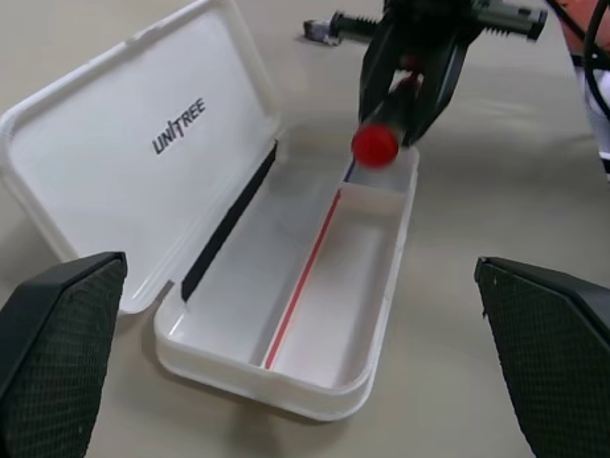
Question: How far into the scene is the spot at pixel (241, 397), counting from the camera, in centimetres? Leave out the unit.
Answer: 19.1

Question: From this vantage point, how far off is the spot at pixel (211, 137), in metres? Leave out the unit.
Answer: 0.269

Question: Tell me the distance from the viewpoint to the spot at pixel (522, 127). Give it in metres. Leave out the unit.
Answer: 0.381

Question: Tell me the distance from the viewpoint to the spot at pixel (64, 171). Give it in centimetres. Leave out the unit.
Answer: 17.9

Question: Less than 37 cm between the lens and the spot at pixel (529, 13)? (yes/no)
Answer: yes

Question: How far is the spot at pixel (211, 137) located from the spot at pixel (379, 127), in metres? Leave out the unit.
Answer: 0.088

